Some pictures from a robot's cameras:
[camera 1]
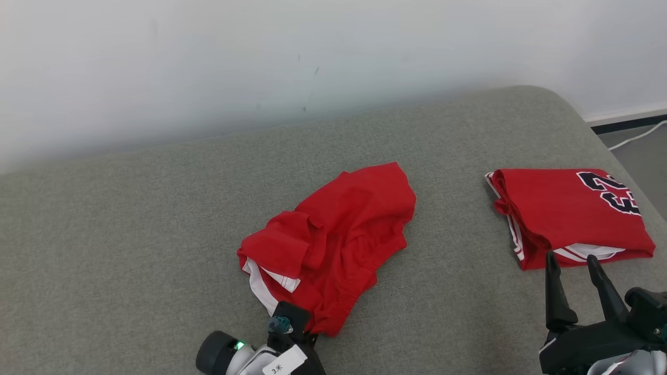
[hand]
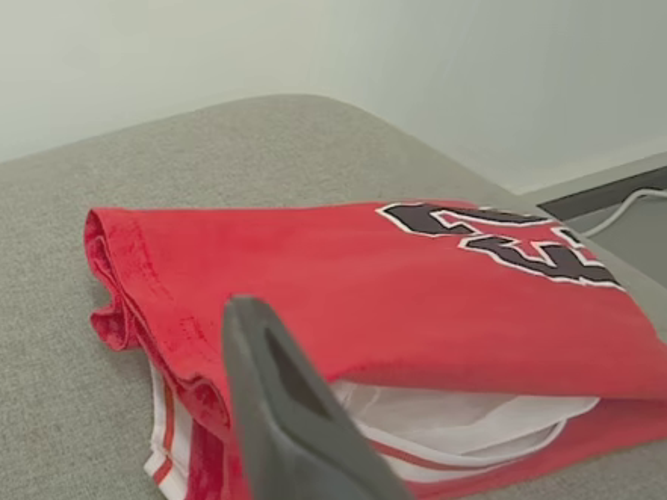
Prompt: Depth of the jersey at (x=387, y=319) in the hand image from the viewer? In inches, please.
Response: 10

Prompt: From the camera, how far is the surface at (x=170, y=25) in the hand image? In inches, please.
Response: 25

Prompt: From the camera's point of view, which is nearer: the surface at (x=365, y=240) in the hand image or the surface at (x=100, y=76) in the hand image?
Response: surface at (x=365, y=240) in the hand image

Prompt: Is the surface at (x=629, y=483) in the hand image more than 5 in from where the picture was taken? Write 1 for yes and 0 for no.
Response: 1

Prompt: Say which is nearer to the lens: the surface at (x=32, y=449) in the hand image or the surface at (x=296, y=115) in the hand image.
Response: surface at (x=32, y=449) in the hand image

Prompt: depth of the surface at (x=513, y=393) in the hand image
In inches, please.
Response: 10

